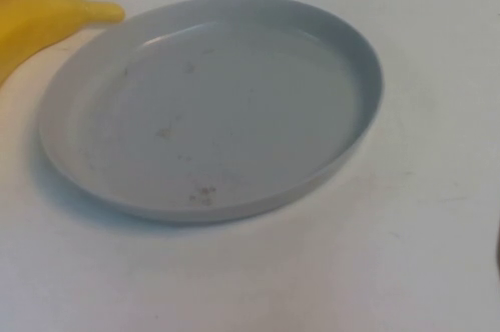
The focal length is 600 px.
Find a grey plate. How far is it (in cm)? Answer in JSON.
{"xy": [212, 108], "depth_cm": 33.7}
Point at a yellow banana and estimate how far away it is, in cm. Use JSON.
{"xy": [38, 18], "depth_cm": 37.0}
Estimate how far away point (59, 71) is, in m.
0.342
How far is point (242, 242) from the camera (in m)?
0.270
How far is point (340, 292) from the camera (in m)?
0.251
